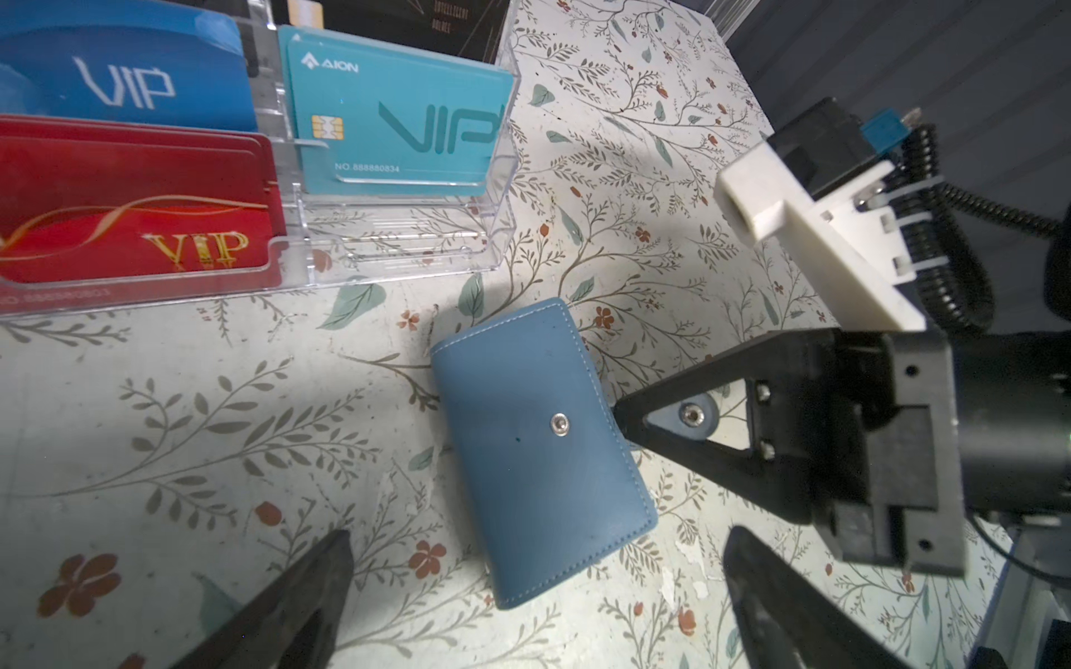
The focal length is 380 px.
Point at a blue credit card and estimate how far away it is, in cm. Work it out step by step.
Location: (403, 110)
Edges: (292, 108), (497, 137)
Size in the image = sqrt((497 - 292)^2 + (137 - 108)^2) = 207 px
Actual size ≈ 8.7 cm
Depth = focal length * actual size / size in the image = 380 * 8.7 / 207 = 16.0 cm
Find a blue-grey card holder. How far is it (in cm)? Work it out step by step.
Location: (559, 500)
Edges: (463, 480), (611, 418)
Size in the image = sqrt((611 - 463)^2 + (480 - 418)^2) = 160 px
Actual size ≈ 6.8 cm
Depth = focal length * actual size / size in the image = 380 * 6.8 / 160 = 16.1 cm
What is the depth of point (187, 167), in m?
0.127
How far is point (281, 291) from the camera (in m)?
0.169
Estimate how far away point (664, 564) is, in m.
0.207
